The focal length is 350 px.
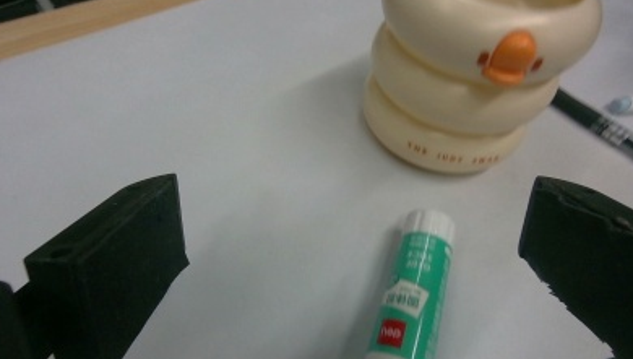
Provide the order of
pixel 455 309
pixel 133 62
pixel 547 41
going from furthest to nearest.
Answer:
1. pixel 133 62
2. pixel 455 309
3. pixel 547 41

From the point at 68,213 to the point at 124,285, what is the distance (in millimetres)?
148

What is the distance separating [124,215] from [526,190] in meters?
0.217

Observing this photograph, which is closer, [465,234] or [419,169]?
[465,234]

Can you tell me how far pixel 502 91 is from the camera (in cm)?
16.1

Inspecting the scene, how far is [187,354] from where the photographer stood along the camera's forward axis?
14.7 centimetres

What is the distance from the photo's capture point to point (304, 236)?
0.601 feet

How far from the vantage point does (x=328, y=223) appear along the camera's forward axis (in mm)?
189

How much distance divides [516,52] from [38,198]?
24.1 cm

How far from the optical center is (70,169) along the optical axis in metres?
0.200

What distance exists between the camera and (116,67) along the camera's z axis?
0.257 meters

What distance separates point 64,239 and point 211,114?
0.181 metres

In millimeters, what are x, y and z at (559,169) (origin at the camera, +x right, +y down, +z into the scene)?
(156, -6, 223)

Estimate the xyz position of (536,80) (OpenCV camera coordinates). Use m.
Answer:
(0.097, -0.044, 0.154)

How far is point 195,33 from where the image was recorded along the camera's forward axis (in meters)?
0.291

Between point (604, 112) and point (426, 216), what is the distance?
199 mm

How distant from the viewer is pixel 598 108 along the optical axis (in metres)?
0.265

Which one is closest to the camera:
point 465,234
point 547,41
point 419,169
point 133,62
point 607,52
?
point 547,41

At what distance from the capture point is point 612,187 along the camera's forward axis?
8.54 inches

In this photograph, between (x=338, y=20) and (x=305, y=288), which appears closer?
(x=305, y=288)

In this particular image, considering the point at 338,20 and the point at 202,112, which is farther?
the point at 338,20

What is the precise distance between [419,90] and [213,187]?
12.2 cm

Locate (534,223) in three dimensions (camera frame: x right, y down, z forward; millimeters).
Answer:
(51, 10, 82)
